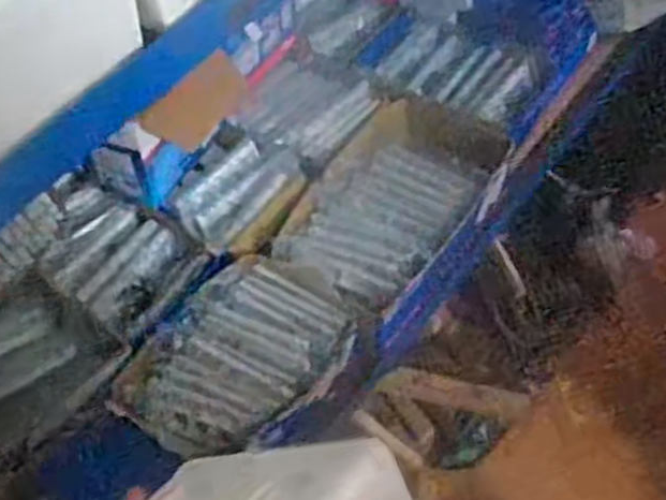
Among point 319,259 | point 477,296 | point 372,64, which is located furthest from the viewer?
point 477,296

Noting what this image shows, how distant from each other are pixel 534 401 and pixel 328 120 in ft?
2.69

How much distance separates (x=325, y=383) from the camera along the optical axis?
817 millimetres

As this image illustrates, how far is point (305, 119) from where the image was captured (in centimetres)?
100.8

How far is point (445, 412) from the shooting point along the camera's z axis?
1437 millimetres

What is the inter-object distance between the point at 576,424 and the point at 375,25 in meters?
0.88

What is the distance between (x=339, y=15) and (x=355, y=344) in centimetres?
49.1

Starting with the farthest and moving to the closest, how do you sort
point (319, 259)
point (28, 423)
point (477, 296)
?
point (477, 296), point (319, 259), point (28, 423)

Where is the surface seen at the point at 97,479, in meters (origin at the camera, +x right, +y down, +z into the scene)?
(-0.212, 0.205, 0.770)

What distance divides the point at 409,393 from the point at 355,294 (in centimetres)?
61.0

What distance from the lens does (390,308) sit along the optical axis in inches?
33.65

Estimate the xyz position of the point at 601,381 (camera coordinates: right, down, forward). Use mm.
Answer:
(497, 243, 1575)

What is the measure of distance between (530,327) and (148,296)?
0.86m

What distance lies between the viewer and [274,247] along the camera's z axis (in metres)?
0.91

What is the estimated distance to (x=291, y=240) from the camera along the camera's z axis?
3.005 feet

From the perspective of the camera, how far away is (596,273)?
60.44 inches

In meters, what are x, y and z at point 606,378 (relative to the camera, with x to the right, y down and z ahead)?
(0.506, 0.237, 1.573)

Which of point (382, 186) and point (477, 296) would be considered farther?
point (477, 296)

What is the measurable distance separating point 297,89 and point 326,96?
36 millimetres

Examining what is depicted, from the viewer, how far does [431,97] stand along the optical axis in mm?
1034

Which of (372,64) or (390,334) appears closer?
(390,334)

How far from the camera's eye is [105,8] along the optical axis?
36.6cm

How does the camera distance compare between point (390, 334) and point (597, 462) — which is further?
point (597, 462)
